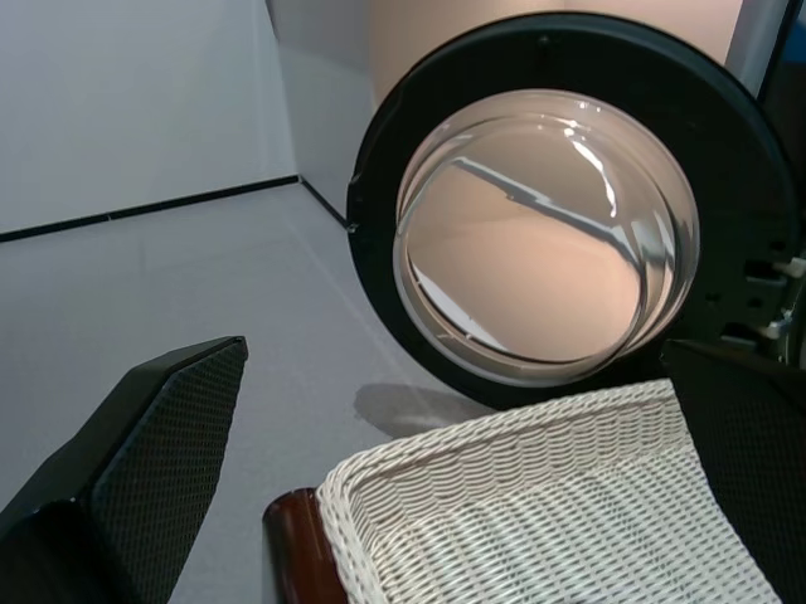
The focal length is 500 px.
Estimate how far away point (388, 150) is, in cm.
48.5
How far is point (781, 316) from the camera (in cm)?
41.1
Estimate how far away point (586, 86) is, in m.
0.380
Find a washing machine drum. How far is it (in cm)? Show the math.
Position in the image: (572, 191)
Endpoints: (352, 245), (782, 157)
Apparent size = √((782 - 352)² + (245 - 157)²) = 439 px
True size ≈ 39.2 cm
Depth = focal length · true size / apparent size = 500 · 39.2 / 439 = 44.6 cm
